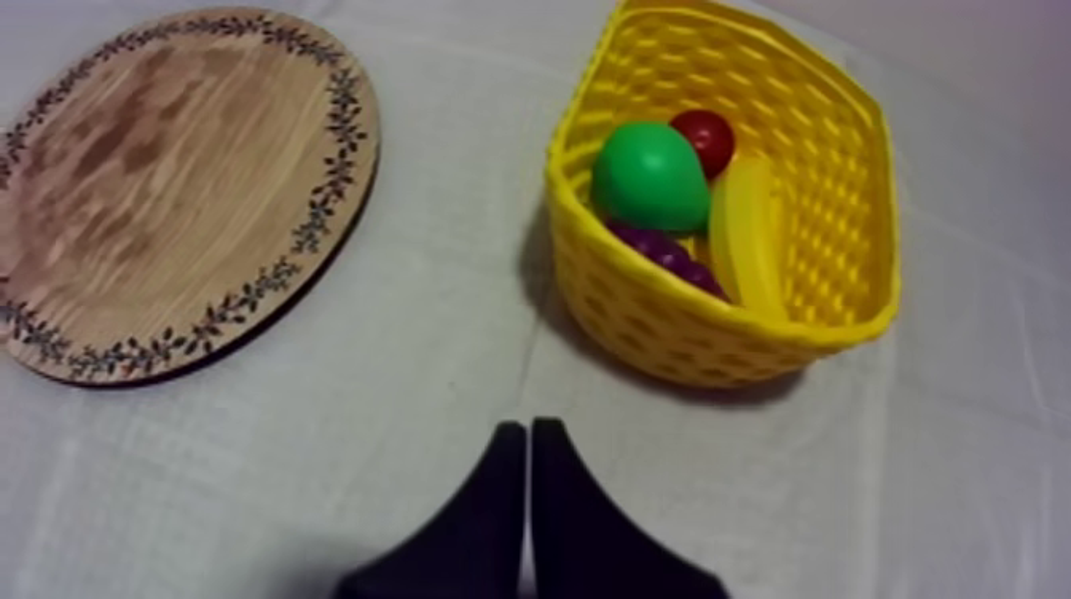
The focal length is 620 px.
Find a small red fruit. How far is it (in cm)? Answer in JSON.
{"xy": [703, 140], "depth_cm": 36.7}
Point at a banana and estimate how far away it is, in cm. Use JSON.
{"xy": [746, 231], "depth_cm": 35.0}
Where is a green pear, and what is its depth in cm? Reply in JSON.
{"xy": [647, 177], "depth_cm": 32.6}
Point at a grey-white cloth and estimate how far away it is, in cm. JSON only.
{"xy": [399, 367], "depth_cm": 30.4}
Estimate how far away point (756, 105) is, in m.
0.383
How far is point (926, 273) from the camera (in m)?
0.409
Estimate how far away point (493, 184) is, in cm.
36.7
